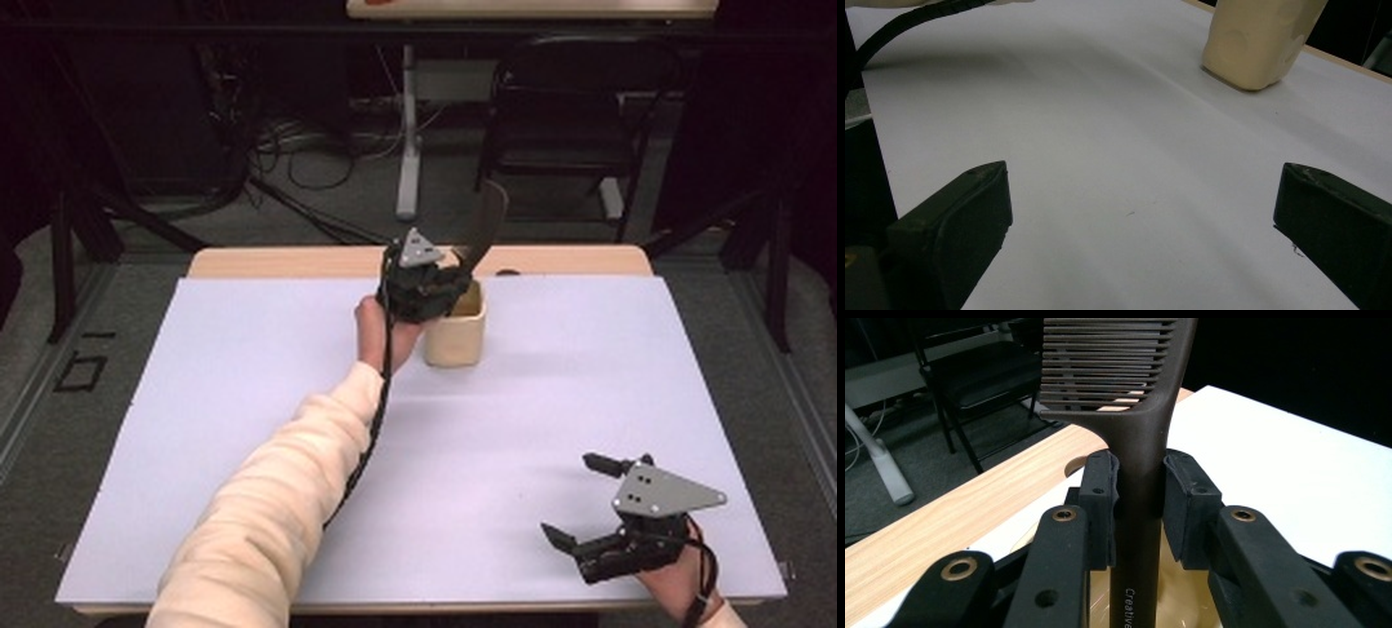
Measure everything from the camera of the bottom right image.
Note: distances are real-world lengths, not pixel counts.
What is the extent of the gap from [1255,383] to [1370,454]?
2.805 feet

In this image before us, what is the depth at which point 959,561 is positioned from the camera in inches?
2.45

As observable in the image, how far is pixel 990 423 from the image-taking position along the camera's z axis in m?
1.471

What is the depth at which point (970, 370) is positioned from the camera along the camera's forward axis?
0.977 meters

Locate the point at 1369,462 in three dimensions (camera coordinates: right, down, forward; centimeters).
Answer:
(28.1, -1.3, 31.1)

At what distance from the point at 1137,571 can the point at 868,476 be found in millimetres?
1551

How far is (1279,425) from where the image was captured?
0.361 m

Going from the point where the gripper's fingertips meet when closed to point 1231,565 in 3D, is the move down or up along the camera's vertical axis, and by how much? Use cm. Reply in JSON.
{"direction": "down", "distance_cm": 2.0}

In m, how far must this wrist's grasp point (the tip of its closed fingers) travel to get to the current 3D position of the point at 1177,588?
0.133

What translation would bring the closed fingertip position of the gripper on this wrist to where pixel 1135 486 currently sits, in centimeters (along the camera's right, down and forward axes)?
(-0.4, 0.3, -1.1)

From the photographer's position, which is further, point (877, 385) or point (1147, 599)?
point (877, 385)

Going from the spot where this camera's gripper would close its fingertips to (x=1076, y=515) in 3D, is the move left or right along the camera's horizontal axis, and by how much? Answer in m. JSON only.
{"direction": "left", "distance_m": 0.021}

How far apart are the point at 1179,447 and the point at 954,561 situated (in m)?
0.291

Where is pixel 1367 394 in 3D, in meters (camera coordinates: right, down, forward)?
(0.722, -0.228, 0.808)

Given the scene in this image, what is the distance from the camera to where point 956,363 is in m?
1.011

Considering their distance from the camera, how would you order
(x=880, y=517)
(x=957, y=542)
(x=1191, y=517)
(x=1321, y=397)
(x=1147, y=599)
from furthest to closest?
(x=880, y=517) > (x=1321, y=397) > (x=957, y=542) > (x=1147, y=599) > (x=1191, y=517)

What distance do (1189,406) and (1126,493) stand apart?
32.3 cm

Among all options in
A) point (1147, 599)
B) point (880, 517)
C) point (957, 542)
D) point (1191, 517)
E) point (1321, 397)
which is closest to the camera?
point (1191, 517)

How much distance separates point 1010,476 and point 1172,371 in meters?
0.276

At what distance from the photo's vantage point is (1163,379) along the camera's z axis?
3.77 inches

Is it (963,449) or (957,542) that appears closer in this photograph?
(957,542)

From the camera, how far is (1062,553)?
0.060 m

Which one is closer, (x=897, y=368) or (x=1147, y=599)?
(x=1147, y=599)

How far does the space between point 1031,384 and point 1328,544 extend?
0.952 meters

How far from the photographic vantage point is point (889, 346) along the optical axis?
1.319m

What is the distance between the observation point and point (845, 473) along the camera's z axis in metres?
1.219

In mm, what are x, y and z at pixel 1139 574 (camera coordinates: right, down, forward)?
(8, 39, 109)
